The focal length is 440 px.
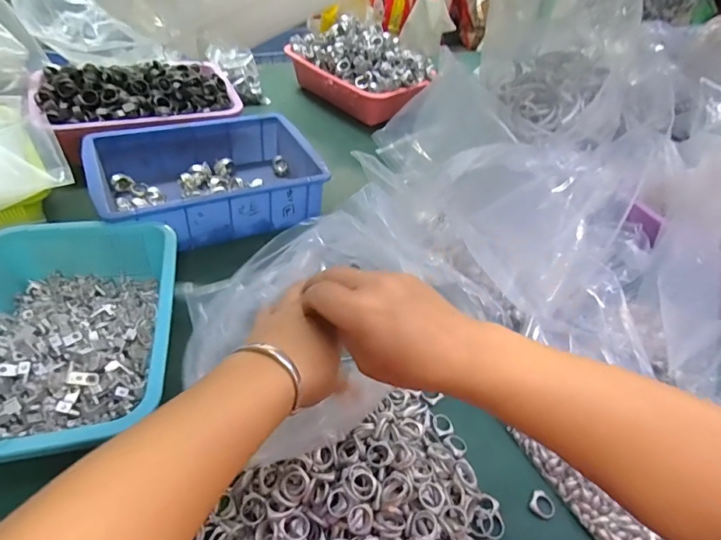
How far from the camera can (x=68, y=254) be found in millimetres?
501

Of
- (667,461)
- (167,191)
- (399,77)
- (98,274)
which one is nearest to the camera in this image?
(667,461)

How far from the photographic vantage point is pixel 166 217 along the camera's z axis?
535 millimetres

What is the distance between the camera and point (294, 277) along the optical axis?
1.318 feet

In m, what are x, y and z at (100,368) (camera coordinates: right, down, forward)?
(-0.216, 0.082, 0.363)

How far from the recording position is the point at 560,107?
22.83 inches

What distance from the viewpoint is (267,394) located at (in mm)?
256

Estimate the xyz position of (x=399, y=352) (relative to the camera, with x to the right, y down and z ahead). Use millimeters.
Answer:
(24, 51, 269)

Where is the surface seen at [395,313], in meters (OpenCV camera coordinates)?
(0.021, 0.027, 0.267)

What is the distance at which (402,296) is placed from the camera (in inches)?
10.85

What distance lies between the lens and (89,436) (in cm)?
34.1

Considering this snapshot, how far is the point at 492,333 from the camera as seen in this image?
276mm

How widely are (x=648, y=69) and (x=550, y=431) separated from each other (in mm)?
883

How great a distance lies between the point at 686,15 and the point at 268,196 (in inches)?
46.83

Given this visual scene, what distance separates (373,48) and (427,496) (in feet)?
2.641

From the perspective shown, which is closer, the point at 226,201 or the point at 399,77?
the point at 226,201

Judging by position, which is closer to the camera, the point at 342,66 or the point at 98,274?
the point at 98,274

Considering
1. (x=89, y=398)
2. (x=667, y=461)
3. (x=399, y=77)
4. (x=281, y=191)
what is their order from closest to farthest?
1. (x=667, y=461)
2. (x=89, y=398)
3. (x=281, y=191)
4. (x=399, y=77)

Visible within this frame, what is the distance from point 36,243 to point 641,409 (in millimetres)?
576

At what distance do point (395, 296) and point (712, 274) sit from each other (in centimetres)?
33.2

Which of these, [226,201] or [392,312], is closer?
[392,312]

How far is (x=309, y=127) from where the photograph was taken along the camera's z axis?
0.923 m

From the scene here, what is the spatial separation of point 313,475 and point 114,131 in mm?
545
